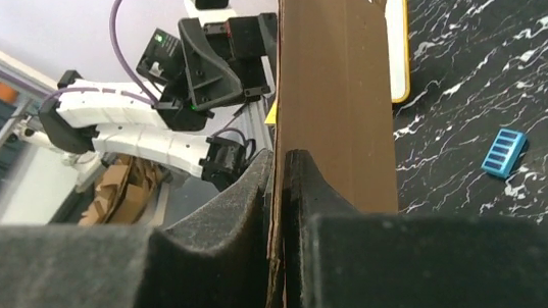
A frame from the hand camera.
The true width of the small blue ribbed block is 0.032 m.
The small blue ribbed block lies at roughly 0.485 m from the camera.
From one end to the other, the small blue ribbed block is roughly 0.061 m.
